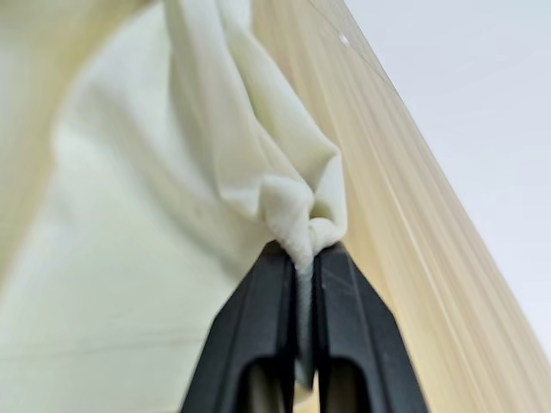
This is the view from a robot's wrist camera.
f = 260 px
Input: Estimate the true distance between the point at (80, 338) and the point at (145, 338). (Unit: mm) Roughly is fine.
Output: 28
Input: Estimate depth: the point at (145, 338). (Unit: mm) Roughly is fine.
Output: 132
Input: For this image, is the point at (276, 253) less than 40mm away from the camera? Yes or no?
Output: no
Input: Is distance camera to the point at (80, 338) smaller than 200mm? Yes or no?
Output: yes
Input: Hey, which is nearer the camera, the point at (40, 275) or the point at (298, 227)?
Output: point at (298, 227)
